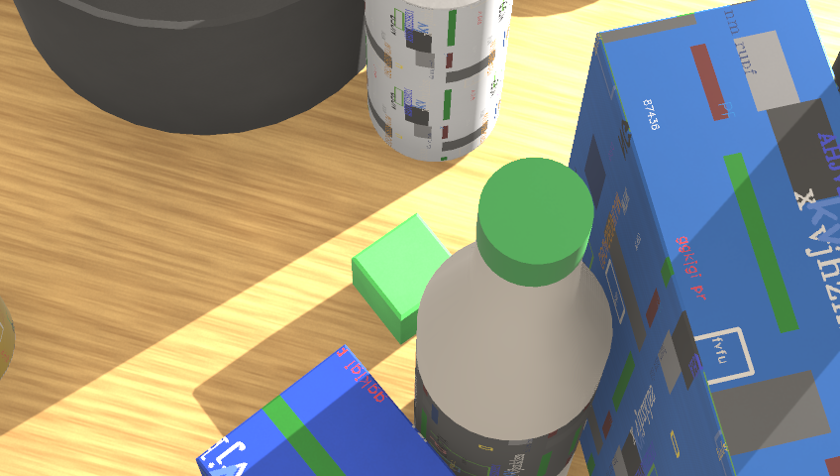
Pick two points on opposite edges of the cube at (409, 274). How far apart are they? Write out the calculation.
True size ≈ 3.7 cm
Edge pixels: (371, 305), (444, 247)
Apparent size = sqrt((444 - 371)^2 + (305 - 247)^2) = 93 px
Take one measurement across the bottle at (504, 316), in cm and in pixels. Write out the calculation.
True size ≈ 5.9 cm
Edge pixels: (418, 314), (612, 320)
Apparent size = sqrt((612 - 418)^2 + (320 - 314)^2) = 194 px
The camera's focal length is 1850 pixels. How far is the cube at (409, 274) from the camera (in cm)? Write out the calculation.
Depth = focal length * true size / apparent size = 1850 * 3.7 / 93 = 73.6 cm
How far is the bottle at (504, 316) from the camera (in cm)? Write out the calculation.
Depth = focal length * true size / apparent size = 1850 * 5.9 / 194 = 56.3 cm
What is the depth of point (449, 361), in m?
0.548
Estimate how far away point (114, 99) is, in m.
0.723
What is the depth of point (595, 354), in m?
0.552
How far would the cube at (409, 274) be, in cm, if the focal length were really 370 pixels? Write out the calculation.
Depth = focal length * true size / apparent size = 370 * 3.7 / 93 = 14.7 cm
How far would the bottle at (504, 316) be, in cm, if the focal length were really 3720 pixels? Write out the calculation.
Depth = focal length * true size / apparent size = 3720 * 5.9 / 194 = 113.1 cm
